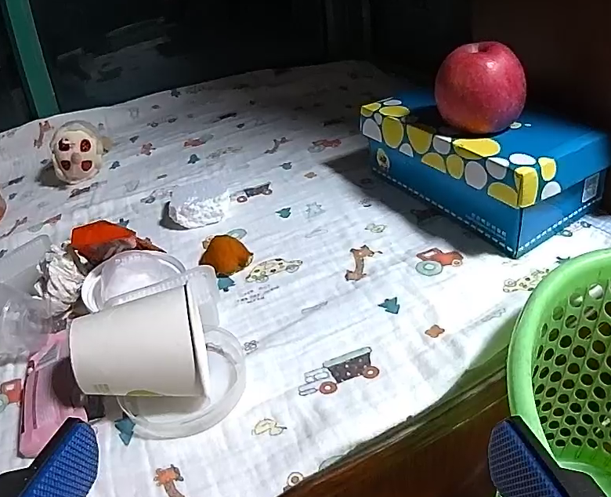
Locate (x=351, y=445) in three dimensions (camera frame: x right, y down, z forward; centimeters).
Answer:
(2.8, 11.7, 27.0)

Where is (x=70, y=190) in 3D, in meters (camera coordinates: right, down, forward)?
(-0.328, -0.086, 0.620)

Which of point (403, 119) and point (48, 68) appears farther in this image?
point (48, 68)

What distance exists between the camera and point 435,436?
1.014 feet

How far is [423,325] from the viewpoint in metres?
0.342

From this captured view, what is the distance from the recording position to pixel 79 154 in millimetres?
607

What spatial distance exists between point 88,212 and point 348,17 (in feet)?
2.212

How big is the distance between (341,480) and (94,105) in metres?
0.787

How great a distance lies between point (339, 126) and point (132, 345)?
0.496 m

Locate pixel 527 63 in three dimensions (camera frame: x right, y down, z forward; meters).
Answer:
(0.247, -0.209, 0.471)

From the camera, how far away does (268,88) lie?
835 millimetres

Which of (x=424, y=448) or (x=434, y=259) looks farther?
(x=434, y=259)

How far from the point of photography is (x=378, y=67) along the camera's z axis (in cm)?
91.3

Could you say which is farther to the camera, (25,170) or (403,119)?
(25,170)

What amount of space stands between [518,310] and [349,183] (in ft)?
0.862

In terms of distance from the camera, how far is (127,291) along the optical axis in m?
0.392

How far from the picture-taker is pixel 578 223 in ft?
1.393

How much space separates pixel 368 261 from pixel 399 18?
0.640m

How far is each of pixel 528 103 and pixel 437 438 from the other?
0.363 meters

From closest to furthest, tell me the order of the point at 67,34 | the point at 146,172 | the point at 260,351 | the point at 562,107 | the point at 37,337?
the point at 260,351, the point at 37,337, the point at 562,107, the point at 146,172, the point at 67,34

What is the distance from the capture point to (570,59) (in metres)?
0.416

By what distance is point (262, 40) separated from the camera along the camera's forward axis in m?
0.893

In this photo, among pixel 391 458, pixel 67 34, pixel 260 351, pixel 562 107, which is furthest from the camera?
pixel 67 34
